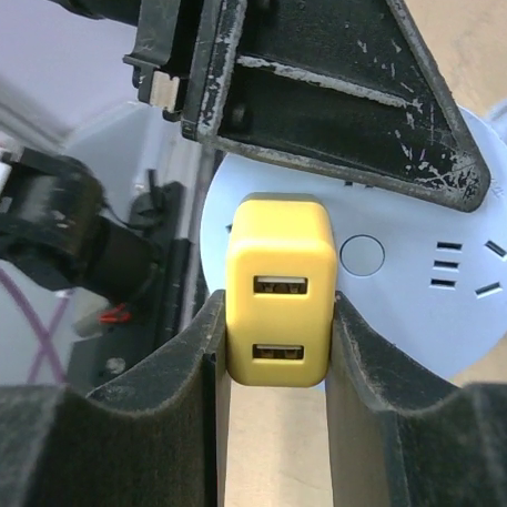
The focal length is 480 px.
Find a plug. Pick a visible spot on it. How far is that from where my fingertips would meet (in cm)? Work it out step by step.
Where the fingertips would meet: at (279, 298), depth ≈ 15.0 cm
Plug: at (281, 285), depth ≈ 11.1 cm
Forward = object depth − fingertip depth = 11.1 − 15.0 = -3.9 cm
Right of the fingertips ≈ 0.1 cm
Down from the fingertips ≈ -0.7 cm
Straight-line distance = √(forward² + right² + down²) = √((-3.9)² + 0.1² + (-0.7)²) = 4.0 cm
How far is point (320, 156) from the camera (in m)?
0.138
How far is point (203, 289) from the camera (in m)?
0.415
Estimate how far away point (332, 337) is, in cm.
11.3
